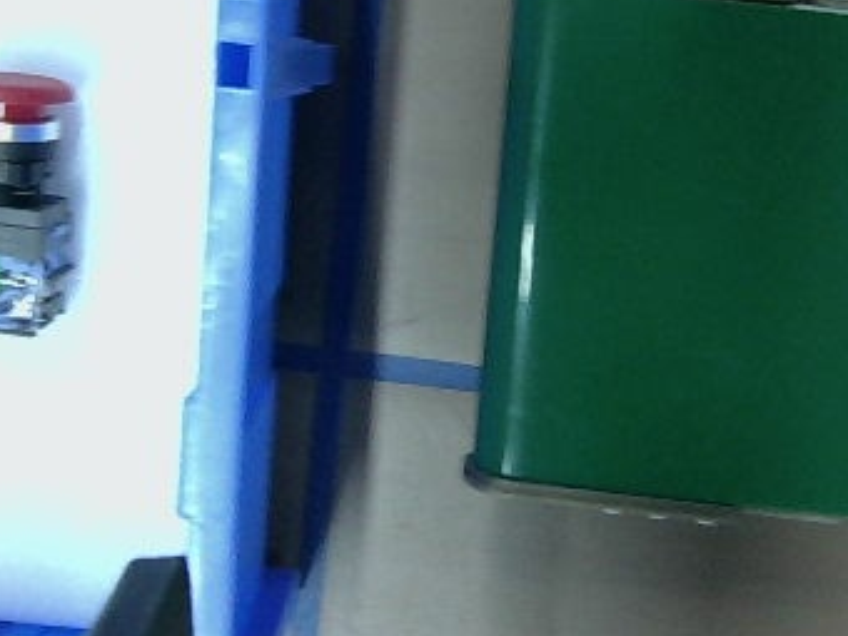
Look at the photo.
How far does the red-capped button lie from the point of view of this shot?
34.2 cm.
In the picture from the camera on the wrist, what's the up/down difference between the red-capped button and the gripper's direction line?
Up by 5.7 cm.
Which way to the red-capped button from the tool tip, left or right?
Left.
